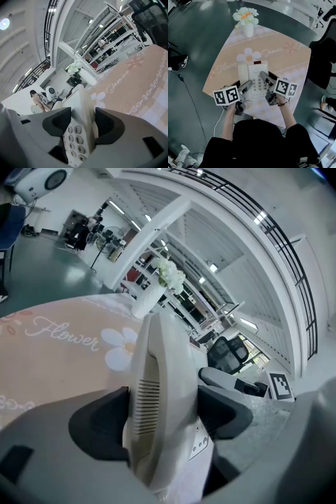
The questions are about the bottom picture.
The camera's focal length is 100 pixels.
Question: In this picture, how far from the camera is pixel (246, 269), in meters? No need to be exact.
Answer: roughly 1.74 meters

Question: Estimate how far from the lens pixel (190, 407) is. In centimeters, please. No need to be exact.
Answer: roughly 7 centimeters

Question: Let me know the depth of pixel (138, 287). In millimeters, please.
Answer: roughly 2165 millimeters

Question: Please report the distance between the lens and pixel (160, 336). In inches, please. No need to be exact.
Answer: roughly 3 inches

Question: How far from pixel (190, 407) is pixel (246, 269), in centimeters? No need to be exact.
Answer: roughly 298 centimeters

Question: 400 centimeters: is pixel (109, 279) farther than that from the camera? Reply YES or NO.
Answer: NO

